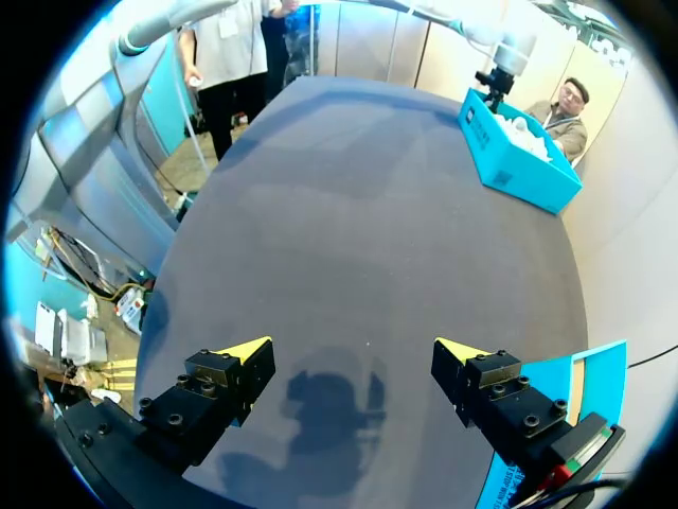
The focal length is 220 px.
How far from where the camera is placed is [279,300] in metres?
0.310

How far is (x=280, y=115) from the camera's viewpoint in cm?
53.7

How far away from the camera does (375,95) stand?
0.631 meters

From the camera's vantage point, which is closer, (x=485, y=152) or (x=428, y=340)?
(x=428, y=340)

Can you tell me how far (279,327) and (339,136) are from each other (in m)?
0.452

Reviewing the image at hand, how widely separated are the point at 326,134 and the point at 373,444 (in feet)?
2.081

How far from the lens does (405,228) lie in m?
0.380

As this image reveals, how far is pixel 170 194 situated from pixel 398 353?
2.058 m

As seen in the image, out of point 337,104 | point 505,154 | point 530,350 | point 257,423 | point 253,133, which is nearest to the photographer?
point 257,423

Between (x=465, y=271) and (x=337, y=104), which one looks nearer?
(x=465, y=271)

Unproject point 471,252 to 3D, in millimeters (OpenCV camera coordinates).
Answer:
(216, -15, 368)

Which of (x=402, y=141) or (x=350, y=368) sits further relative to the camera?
(x=402, y=141)

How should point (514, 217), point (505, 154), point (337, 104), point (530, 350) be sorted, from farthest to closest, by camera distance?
point (337, 104) → point (514, 217) → point (505, 154) → point (530, 350)

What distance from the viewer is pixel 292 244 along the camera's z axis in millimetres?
351

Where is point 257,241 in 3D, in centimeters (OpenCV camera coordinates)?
(-16.1, -3.3, 35.0)

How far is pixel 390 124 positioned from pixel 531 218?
457 mm

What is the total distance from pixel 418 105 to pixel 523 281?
2.168ft

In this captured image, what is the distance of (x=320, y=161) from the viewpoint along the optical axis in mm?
443

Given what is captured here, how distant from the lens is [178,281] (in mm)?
304

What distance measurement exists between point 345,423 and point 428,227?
345mm

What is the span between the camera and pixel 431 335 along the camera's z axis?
302 mm

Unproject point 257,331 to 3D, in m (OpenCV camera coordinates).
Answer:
(-0.137, 0.100, 0.287)

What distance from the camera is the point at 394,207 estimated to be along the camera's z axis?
399 mm
